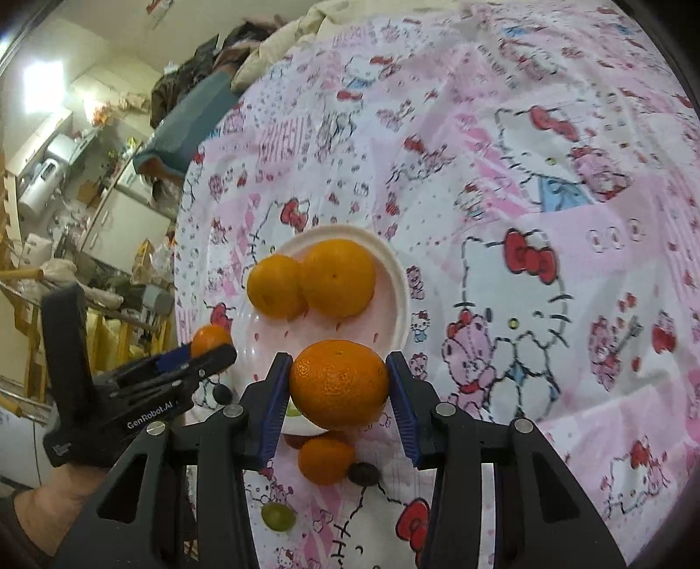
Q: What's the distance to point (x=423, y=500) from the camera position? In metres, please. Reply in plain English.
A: The depth is 0.143 metres.
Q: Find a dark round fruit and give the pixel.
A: (x=364, y=474)
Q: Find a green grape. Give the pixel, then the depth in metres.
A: (x=277, y=516), 0.174 metres
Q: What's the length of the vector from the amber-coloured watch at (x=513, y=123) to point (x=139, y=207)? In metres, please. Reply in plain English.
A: No amber-coloured watch in view, so I can't say.
